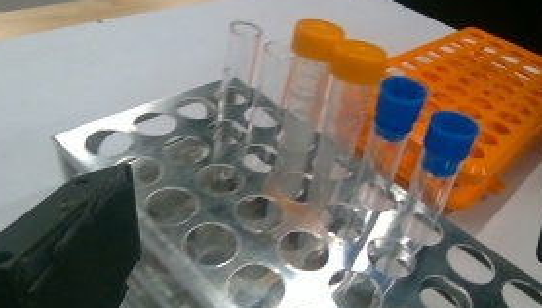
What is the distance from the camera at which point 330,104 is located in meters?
0.17

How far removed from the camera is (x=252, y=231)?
0.504 feet

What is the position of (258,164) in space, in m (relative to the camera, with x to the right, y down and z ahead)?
(-0.005, 0.005, 0.184)

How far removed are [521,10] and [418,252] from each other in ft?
3.56

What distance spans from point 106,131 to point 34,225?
13.1cm

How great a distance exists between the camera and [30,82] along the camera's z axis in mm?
334

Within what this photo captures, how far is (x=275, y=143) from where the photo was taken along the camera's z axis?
0.647 feet

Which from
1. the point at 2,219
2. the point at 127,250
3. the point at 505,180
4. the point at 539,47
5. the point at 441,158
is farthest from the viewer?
the point at 539,47

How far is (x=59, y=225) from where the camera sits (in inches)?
2.60

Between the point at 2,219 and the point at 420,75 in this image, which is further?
the point at 420,75

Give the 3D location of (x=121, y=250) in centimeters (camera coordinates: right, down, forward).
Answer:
(-2.9, 1.9, 8.3)

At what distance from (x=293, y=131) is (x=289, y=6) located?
0.40m

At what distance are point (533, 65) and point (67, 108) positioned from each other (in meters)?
0.41

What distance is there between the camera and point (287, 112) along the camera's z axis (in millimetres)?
190

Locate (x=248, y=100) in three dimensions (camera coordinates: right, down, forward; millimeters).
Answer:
(-11, -28, 221)

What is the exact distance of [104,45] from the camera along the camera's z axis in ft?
1.30

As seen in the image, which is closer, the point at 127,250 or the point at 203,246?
the point at 127,250

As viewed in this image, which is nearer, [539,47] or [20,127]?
[20,127]

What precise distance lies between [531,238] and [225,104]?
22.5 cm

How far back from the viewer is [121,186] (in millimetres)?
84

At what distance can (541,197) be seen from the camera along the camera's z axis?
31.1 centimetres

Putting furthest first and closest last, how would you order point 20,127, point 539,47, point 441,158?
point 539,47, point 20,127, point 441,158

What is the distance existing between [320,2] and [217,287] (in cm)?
51.0
